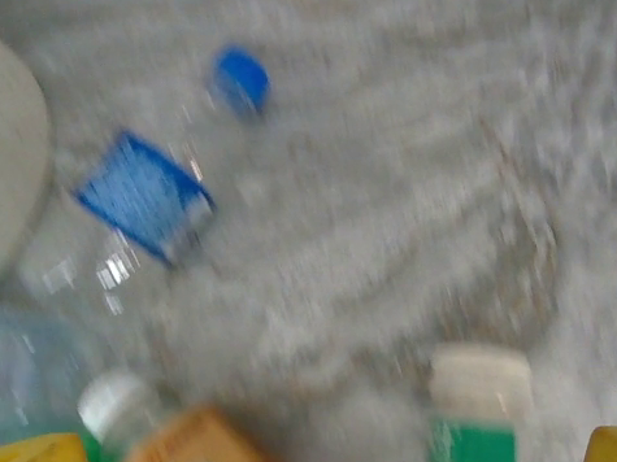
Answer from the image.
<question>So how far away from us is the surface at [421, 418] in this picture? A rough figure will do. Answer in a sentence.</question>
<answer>In camera coordinates, the surface at [421, 418] has a depth of 227 mm.</answer>
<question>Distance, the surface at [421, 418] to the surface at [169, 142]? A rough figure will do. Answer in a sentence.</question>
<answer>The straight-line distance between the surface at [421, 418] and the surface at [169, 142] is 209 mm.</answer>
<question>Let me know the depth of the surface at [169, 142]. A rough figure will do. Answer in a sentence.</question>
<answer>The distance between the lens and the surface at [169, 142] is 307 mm.</answer>
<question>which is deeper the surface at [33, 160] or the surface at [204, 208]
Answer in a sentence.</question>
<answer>Looking at the surface at [33, 160] and the surface at [204, 208], the one further back is the surface at [33, 160].</answer>
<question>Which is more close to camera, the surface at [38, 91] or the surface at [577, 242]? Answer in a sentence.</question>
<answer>In the depth comparison of the surface at [38, 91] and the surface at [577, 242], the closer one is the surface at [577, 242].</answer>
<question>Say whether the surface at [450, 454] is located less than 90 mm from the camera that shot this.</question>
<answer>No.</answer>
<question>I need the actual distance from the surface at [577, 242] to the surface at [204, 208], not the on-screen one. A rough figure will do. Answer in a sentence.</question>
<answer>The Euclidean distance from the surface at [577, 242] to the surface at [204, 208] measures 182 mm.</answer>
